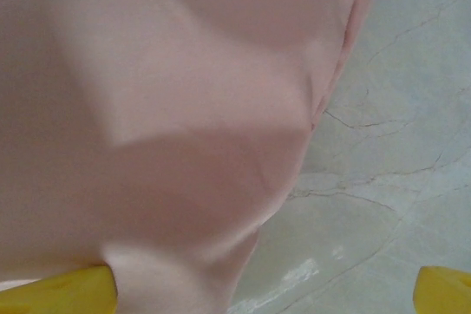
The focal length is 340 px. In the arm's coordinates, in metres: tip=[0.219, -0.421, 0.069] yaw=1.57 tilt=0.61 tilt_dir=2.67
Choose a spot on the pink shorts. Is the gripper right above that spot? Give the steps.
Pink shorts: at (163, 121)
Spot straight below the gripper: (234, 257)
Error right in the picture ≈ -0.026 m
Error up in the picture ≈ 0.050 m
Picture right, in the arm's axes = (cos(yaw), sin(yaw)) = (cos(1.57), sin(1.57)) = (0.001, 1.000)
Picture up, in the arm's axes = (-sin(yaw), cos(yaw)) = (-1.000, 0.001)
Move = error right × picture right + error up × picture up = -0.026 × (0.001, 1.000) + 0.050 × (-1.000, 0.001) = (-0.050, -0.026) m
New position = tip + move = (0.219, -0.421) + (-0.050, -0.026) = (0.169, -0.447) m
Length of the move = √((-0.050)² + (-0.026)²) = 0.056 m
Lined up (within 0.02 m)? 0.056 ≥ 0.02, so no
